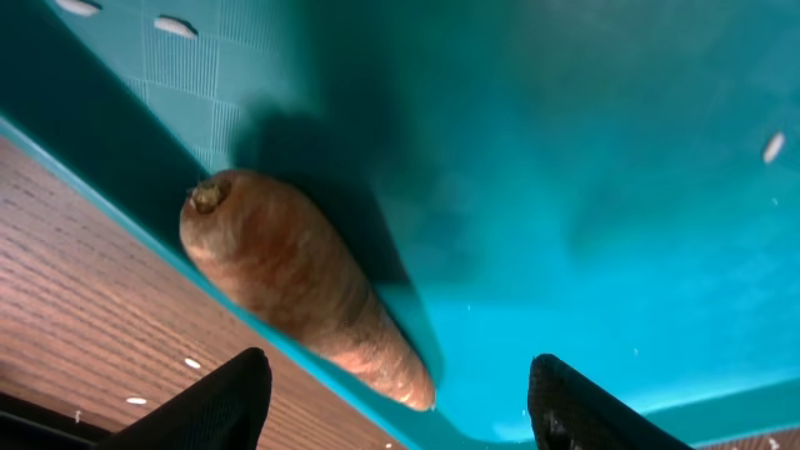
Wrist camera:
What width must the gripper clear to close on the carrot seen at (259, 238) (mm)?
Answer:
The carrot seen at (259, 238) is roughly 23 millimetres across.
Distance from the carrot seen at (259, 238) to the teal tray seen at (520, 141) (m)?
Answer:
The vector from the teal tray seen at (520, 141) to the carrot seen at (259, 238) has a length of 0.060 metres.
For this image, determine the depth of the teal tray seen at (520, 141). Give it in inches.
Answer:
From where the picture was taken, the teal tray seen at (520, 141) is about 3.6 inches away.
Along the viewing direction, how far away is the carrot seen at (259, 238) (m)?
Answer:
The distance from the camera to the carrot seen at (259, 238) is 0.076 metres.
